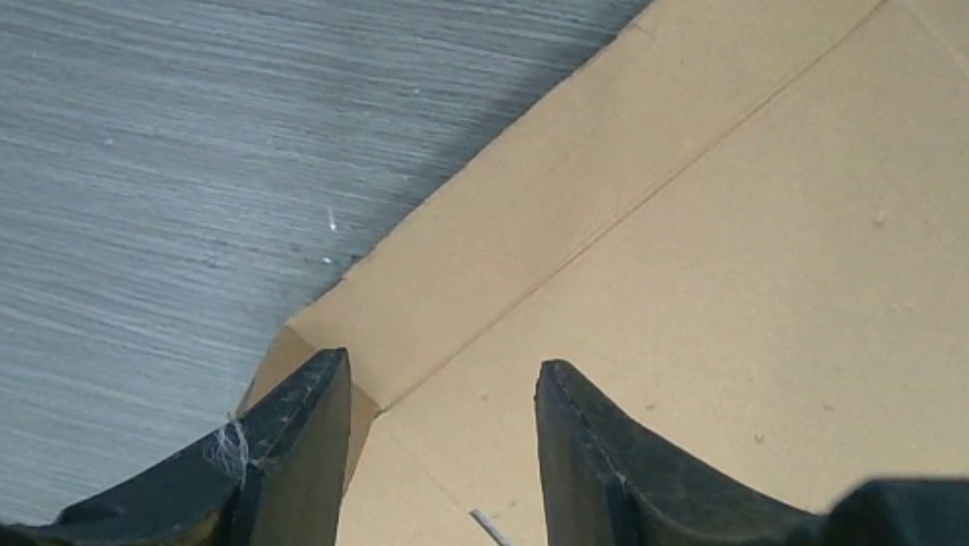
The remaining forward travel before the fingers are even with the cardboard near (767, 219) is 124 mm.
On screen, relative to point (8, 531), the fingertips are higher.
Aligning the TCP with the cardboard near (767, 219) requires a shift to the right.
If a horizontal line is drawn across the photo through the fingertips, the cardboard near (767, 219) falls above it.
